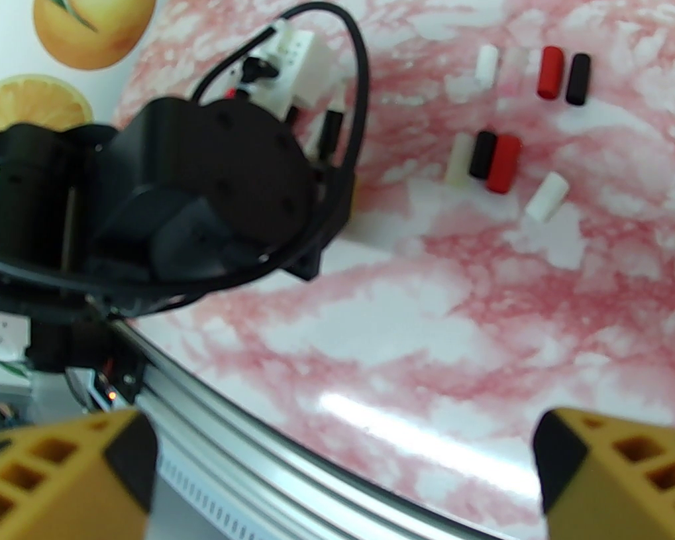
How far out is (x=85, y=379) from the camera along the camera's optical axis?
0.549 m

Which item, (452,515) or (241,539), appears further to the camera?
(241,539)

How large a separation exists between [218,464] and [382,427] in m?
0.179

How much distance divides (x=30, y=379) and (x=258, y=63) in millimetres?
820

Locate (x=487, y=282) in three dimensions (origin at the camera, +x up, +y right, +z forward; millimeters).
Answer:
(-9, 95, 273)

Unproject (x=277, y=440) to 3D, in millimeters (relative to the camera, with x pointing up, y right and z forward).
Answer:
(-142, -49, 344)

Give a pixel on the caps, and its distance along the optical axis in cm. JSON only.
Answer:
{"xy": [503, 163], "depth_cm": 26.3}

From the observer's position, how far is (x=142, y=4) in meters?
0.681

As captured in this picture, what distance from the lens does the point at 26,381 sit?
0.693 meters

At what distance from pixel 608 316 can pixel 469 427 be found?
0.365ft

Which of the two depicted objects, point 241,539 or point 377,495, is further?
point 241,539

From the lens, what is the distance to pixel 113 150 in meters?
0.148

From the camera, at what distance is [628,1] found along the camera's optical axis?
0.226 meters

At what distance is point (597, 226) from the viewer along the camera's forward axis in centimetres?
23.5

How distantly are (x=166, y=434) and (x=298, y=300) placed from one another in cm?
22.8

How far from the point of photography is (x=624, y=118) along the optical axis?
9.02 inches

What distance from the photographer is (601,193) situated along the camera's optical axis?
0.774 feet

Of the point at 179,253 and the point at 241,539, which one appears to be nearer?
the point at 179,253
